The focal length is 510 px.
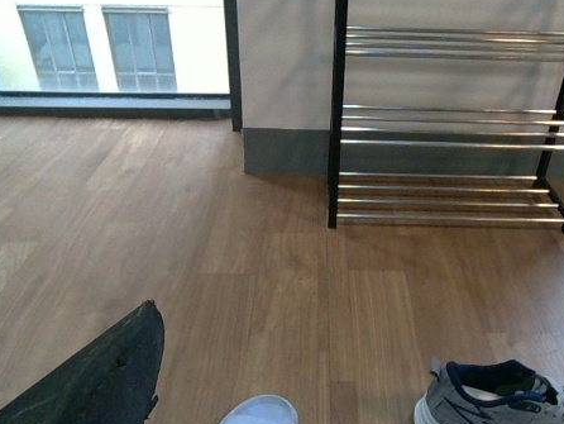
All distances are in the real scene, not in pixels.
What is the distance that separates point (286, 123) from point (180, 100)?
25.48 inches

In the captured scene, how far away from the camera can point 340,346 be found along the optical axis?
0.744 metres

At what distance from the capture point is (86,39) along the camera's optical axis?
1.686 m

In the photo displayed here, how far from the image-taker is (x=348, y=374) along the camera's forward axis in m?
0.703

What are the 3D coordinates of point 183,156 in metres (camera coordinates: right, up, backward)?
(-0.250, 0.143, -1.319)

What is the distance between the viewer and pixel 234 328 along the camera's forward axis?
78.2 centimetres

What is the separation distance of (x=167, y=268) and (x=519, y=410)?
604 millimetres

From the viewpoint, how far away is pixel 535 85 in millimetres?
1000

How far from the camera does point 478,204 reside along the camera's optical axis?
102.7 cm

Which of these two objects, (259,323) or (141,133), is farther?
(141,133)

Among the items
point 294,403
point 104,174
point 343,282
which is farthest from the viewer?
point 104,174

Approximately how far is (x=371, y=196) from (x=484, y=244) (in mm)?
262

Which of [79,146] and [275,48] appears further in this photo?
[79,146]

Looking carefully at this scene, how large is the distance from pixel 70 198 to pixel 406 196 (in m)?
0.740

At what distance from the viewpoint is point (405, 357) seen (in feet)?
2.363

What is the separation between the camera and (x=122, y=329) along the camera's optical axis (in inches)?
3.52

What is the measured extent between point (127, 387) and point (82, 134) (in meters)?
1.495

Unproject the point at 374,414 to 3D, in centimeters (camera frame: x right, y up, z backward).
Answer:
(12.1, -26.4, -64.9)

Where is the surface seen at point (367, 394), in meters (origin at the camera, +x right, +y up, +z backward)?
(0.116, -0.246, -0.674)

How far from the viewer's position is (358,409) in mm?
655

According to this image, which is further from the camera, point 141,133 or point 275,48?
point 141,133

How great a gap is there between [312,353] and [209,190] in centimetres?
53.2

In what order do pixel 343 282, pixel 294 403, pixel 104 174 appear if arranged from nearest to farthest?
1. pixel 294 403
2. pixel 343 282
3. pixel 104 174
